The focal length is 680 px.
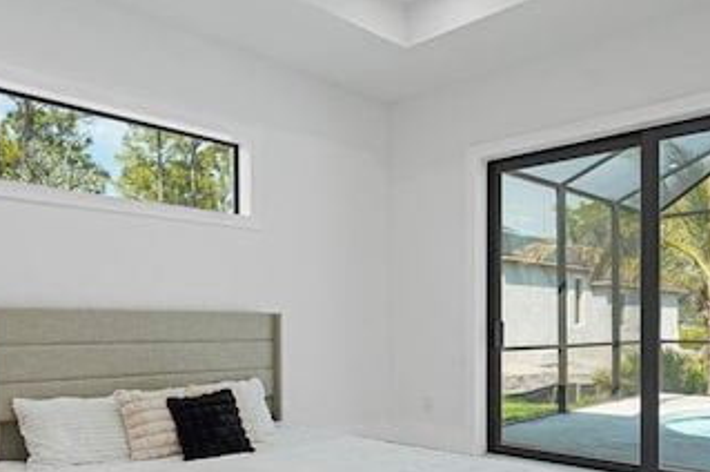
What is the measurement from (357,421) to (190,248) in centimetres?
205

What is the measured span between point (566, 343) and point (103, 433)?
3.34m

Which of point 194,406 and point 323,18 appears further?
point 323,18

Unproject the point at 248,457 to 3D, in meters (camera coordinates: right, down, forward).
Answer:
(-0.54, 1.12, 3.26)

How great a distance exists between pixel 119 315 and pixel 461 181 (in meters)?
2.88

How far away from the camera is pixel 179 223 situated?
14.2 feet

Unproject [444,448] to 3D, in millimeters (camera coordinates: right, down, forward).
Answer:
(690, 1679, 5227)

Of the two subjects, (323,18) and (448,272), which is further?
(448,272)

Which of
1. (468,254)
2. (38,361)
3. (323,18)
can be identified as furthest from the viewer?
(468,254)

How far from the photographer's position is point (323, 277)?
529 cm

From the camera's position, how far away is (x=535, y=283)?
5211 mm

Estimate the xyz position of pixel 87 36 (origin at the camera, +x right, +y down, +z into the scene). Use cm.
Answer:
(-156, -114, 399)

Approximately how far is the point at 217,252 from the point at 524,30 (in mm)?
2437

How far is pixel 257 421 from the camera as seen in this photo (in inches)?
149

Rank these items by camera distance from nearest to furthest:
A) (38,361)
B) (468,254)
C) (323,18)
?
(38,361), (323,18), (468,254)

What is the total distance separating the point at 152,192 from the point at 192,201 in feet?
1.02

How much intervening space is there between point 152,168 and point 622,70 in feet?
10.1

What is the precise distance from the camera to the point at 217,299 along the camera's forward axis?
4465 millimetres

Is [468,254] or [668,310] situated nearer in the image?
[668,310]

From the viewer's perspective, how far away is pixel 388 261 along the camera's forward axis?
19.2 feet

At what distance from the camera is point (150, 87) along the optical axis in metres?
4.26

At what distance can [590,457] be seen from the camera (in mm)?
4670

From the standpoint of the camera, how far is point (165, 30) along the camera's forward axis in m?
4.39
